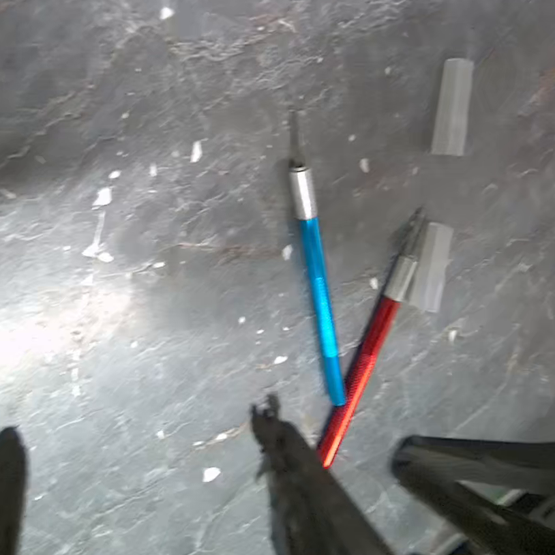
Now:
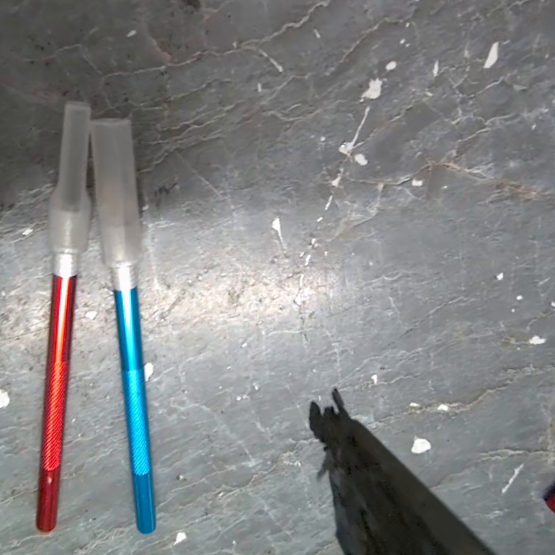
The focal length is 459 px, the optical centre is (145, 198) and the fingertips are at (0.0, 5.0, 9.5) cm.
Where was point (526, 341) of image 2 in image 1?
[272, 363]
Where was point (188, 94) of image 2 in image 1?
out of view
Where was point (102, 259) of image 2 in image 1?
out of view
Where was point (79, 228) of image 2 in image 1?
out of view
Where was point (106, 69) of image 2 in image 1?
out of view
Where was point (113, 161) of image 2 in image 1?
out of view
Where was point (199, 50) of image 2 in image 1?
out of view
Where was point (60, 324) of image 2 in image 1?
out of view
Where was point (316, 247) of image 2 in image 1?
[82, 342]
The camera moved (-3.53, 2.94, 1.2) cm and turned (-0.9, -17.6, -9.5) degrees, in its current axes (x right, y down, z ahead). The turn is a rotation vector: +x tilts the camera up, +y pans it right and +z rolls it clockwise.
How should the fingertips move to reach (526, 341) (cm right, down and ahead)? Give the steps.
In image 1: (272, 363)
Lens distortion: small
Without the rotation = (272, 363) rotated by (0.9, 17.6, 9.5) degrees = (407, 411)
Shift in x = 407 − 526 = -119 px
Pixels from centre = 407 − 145 = 262 px
Depth = (focal length × move right − pixels from centre × move ahead) / shift = (459 × (-3.53) − 262 × 1.2) / (-119) = (-1620.27 − 314.4) / (-119) = -1934.67 / (-119) = 16.3 cm
Right of the camera ≈ 13.6 cm
Down from the camera ≈ 4.8 cm
Offset = (right, down, depth) − fingertips = (13.6, 4.8, 16.3) − (0.0, 5.0, 9.5) = (13.6, -0.2, 6.8) cm
Between the fingers? no
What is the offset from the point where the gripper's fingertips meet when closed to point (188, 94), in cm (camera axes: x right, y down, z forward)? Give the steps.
In image 1: out of view, so can't triangulate
Depth by eye ≈ 13.4 cm
Right of the camera ≈ 1.3 cm
Down from the camera ≈ -2.8 cm
Offset = (right, down, depth) − fingertips = (1.3, -2.8, 13.4) − (0.0, 5.0, 9.5) = (1.3, -7.8, 3.9) cm
Between the fingers? no
